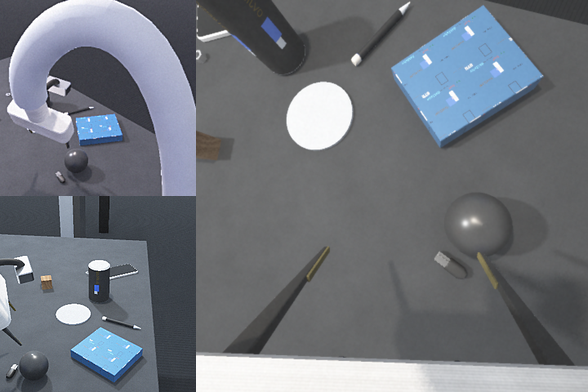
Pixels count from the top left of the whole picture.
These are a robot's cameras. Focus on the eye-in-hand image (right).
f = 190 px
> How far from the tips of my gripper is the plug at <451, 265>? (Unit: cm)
10.2 centimetres
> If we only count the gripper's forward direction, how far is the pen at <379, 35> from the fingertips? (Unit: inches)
8.0 inches
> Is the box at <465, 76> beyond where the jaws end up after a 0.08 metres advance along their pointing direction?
yes
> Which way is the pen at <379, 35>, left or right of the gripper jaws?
left
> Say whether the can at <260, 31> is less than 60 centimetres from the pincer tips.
yes
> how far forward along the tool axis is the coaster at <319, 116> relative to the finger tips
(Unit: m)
0.174 metres
